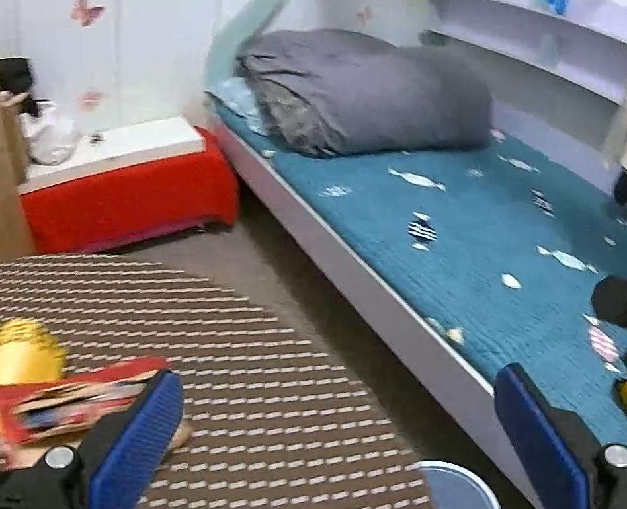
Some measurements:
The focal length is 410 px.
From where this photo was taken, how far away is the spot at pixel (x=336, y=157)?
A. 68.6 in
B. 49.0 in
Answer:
B. 49.0 in
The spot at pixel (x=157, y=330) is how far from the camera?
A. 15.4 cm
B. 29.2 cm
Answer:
B. 29.2 cm
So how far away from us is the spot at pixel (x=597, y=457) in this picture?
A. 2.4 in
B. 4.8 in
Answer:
A. 2.4 in
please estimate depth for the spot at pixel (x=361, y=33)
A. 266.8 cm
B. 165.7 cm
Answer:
B. 165.7 cm
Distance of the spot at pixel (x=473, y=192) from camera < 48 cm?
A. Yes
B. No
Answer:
B. No
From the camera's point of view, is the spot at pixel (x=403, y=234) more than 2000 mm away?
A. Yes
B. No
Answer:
B. No
